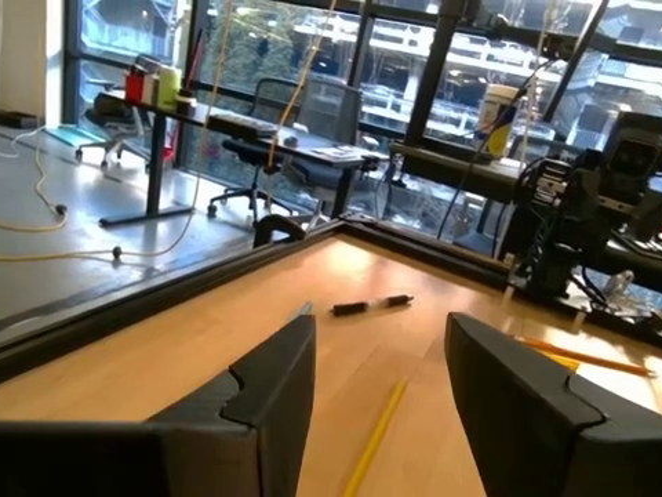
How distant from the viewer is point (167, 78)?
219.4 centimetres

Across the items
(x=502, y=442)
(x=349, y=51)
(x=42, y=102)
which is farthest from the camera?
(x=42, y=102)

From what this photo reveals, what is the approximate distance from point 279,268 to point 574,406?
0.554 m

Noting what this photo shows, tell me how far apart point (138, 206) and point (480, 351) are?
3422 mm

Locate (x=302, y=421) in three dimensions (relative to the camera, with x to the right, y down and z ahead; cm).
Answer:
(-0.5, 3.3, 8.5)

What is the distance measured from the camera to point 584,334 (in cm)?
63.3

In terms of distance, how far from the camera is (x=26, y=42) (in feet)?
12.664

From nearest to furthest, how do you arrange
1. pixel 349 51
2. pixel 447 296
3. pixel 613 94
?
1. pixel 447 296
2. pixel 613 94
3. pixel 349 51

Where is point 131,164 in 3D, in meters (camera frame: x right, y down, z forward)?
(-1.833, -0.765, 4.083)

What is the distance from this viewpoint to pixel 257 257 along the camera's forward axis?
0.592 m

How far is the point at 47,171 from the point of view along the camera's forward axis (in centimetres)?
341.8

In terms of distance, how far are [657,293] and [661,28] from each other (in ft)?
8.447

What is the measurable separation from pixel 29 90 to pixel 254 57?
2.159 metres

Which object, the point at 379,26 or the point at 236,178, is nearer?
the point at 379,26

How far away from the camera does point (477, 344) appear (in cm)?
8.5

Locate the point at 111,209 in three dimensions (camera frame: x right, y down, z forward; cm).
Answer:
(-149.0, -26.5, 300.1)

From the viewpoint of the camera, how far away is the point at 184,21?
11.983 ft

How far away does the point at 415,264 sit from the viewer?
754mm

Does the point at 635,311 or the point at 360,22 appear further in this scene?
the point at 360,22

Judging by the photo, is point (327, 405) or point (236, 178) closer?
point (327, 405)

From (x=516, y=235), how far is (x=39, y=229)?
255.3cm

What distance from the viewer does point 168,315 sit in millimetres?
436

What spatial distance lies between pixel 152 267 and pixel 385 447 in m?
2.281
